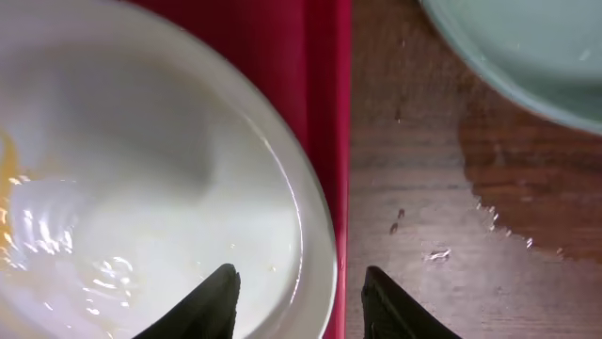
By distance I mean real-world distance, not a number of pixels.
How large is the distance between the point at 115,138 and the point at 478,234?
0.161 m

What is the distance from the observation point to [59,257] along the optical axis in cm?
14.2

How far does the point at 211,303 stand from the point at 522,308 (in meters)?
0.149

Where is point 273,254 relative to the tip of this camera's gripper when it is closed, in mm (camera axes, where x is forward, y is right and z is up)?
(41, -11, -4)

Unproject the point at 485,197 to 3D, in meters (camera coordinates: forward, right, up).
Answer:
(0.127, 0.079, -0.012)

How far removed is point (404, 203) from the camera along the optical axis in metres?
0.129

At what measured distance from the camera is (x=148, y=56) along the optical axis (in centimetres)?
11.4

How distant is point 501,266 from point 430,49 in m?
0.101

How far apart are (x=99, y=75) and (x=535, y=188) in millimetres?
182

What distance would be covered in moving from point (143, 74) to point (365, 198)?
0.101 meters

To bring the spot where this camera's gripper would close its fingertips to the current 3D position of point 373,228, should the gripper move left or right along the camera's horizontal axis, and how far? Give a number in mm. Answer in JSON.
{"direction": "right", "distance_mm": 33}

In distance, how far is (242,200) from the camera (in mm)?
129

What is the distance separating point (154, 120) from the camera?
0.403 ft

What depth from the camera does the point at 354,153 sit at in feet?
0.408

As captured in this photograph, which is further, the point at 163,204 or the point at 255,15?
the point at 163,204

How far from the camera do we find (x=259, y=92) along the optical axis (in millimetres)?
114

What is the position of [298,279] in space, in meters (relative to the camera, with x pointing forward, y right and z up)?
(0.138, 0.000, -0.050)

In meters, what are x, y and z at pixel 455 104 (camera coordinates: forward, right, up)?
(0.118, 0.061, 0.025)

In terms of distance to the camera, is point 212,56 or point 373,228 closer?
point 212,56

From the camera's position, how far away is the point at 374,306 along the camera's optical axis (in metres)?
0.080

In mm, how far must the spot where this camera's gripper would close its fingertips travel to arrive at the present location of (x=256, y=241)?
43

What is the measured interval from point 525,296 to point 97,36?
0.211m

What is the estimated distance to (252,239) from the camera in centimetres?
13.4

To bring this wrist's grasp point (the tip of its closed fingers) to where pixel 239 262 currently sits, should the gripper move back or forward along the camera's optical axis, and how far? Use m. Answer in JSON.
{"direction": "forward", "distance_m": 0.041}
